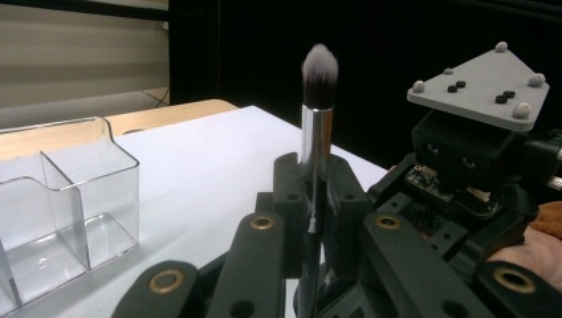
**Question:** What's the range from the camera to the surface at (361, 126)? No need to be exact. Write numbers in words.
**Answer:** One thousand forty-one millimetres.

**Question:** What distance is the surface at (233, 121) from the camera at? No need to be exact. Write numbers in words.
**Answer:** Five hundred thirty millimetres.

**Question:** I'm trying to figure out how much farther back the surface at (101, 45) is than the surface at (179, 253). Any idea? No need to be exact. Write numbers in words.
**Answer:** One thousand one hundred four millimetres.

**Question:** how far the makeup brush @ (316, 133) from the surface at (361, 126)
No need to be exact. Write numbers in words.
**Answer:** One thousand five millimetres.

**Question:** Does the surface at (135, 98) lie farther from the camera than the surface at (343, 179)?
**Answer:** Yes.

**Question:** Looking at this photo, what's the depth of the surface at (72, 49)? No need to be exact. Write numbers in words.
**Answer:** One thousand two hundred sixty-nine millimetres.

**Question:** How far away does the makeup brush @ (316, 133) sit from the point where this was shot? No need to be exact. Write numbers in words.
**Answer:** Eighty-two millimetres.

